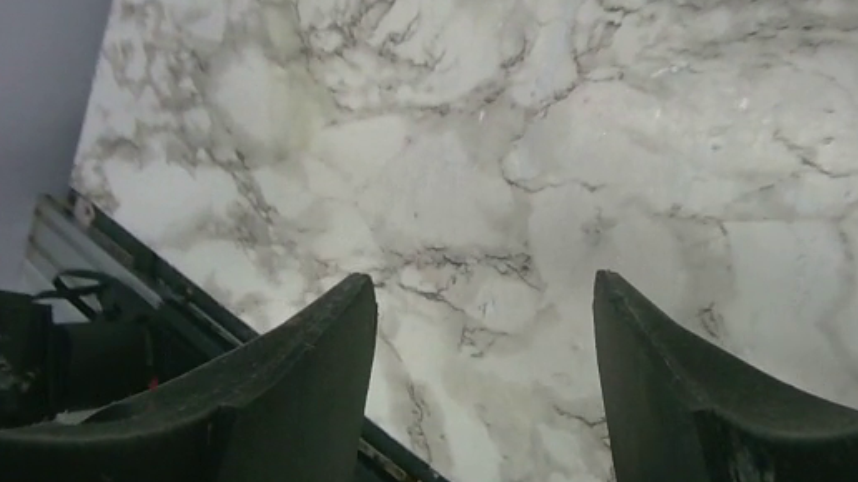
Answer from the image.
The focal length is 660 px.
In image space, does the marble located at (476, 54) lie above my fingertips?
Yes.
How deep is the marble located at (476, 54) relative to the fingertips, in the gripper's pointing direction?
It's 0.191 m.
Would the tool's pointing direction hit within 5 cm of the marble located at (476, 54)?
no
